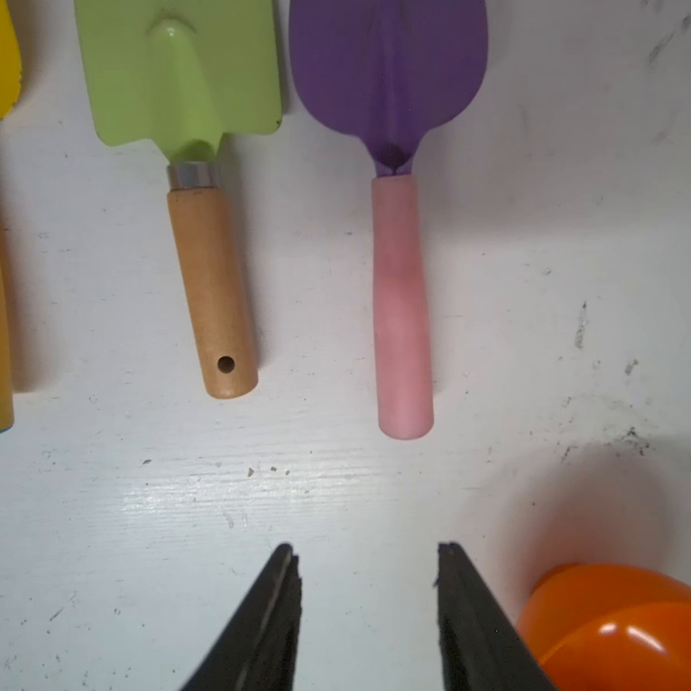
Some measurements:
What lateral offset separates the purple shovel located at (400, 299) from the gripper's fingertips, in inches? 0.5 to the right
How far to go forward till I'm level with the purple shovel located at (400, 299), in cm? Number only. 8.2
